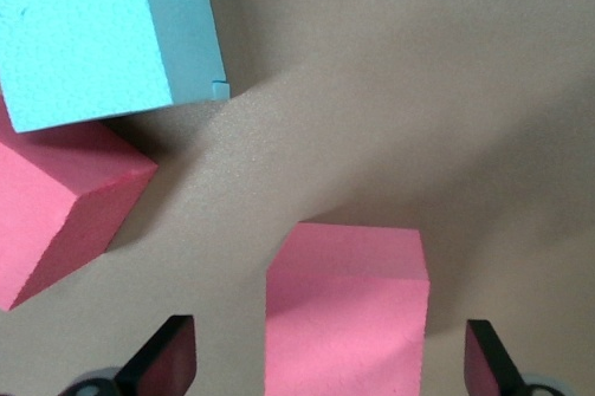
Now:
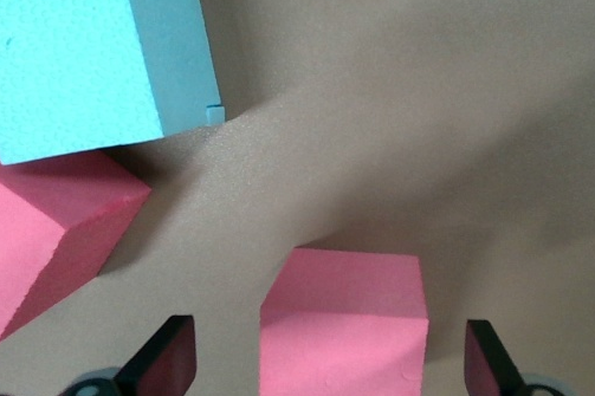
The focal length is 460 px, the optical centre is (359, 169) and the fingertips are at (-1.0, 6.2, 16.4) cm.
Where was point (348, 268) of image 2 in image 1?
[351, 241]
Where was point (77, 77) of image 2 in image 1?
[89, 46]
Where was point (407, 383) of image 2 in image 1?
[408, 344]
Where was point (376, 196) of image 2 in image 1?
[378, 171]
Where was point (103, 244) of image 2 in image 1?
[111, 218]
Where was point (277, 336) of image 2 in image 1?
[283, 300]
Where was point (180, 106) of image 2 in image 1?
[188, 77]
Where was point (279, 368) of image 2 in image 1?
[285, 331]
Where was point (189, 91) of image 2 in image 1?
[197, 64]
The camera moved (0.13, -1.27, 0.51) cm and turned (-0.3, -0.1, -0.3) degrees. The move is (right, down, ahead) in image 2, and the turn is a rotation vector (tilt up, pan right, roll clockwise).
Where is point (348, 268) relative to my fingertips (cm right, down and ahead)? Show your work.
Match in image 1: (351, 241)
Lens distortion: small
With the camera's turn undone = (351, 241) rotated by (0.3, 0.1, 0.3) degrees = (351, 238)
Shift in y = 238 - 268 = -30 px
Pixels from centre = 238 - 169 = 69 px
Depth = (focal length * move down - pixels from centre * move ahead) / shift = (460 * (-1.27) - 69 * 0.51) / (-30) = (-584.2 - 35.19) / (-30) = -619.39 / (-30) = 20.6 cm
Right of the camera = (x - centre x) * depth / focal length = (348 - 359) * 20.6 / 460 = -0.5 cm
Down from the camera = (y - centre y) * depth / focal length = (268 - 169) * 20.6 / 460 = 4.4 cm
From the fingertips = (right, down, depth) - fingertips = (-0.5, 4.4, 20.6) - (-1.0, 6.2, 16.4) = (0.5, -1.8, 4.2) cm
Would the fingertips close on that exact spot? no
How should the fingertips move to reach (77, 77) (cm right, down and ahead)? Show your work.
Match in image 1: (89, 46)
Lens distortion: small
With the camera's turn undone = (89, 46) rotated by (0.3, 0.1, 0.3) degrees = (90, 42)
Shift in y = 42 - 77 = -35 px
Pixels from centre = 42 - 169 = -127 px
Depth = (focal length * move down - pixels from centre * move ahead) / shift = (460 * (-1.27) - (-127) * 0.51) / (-35) = (-584.2 - (-64.77)) / (-35) = -519.43 / (-35) = 14.8 cm
Right of the camera = (x - centre x) * depth / focal length = (77 - 359) * 14.8 / 460 = -9.1 cm
Down from the camera = (y - centre y) * depth / focal length = (77 - 169) * 14.8 / 460 = -3.0 cm
From the fingertips = (right, down, depth) - fingertips = (-9.1, -3.0, 14.8) - (-1.0, 6.2, 16.4) = (-8.1, -9.2, -1.6) cm
Would the fingertips close on that exact spot? no
